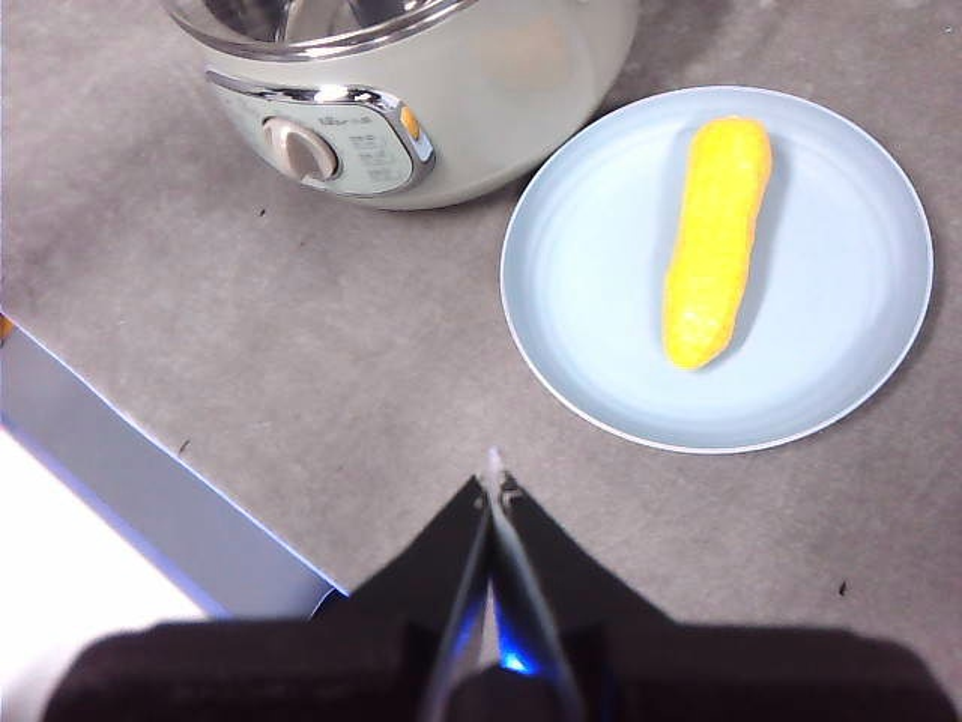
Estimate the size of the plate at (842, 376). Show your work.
Real size: about 19.9 cm
Edges: (501, 282), (932, 258)
Apparent size = sqrt((932 - 501)^2 + (282 - 258)^2) = 432 px
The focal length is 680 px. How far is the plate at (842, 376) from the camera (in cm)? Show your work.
Depth = focal length * real size / apparent size = 680 * 19.9 / 432 = 31.3 cm
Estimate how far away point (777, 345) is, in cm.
32.7
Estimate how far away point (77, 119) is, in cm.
52.8
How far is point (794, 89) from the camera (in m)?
0.380
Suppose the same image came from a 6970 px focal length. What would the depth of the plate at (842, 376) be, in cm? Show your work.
Depth = focal length * real size / apparent size = 6970 * 19.9 / 432 = 321.1 cm
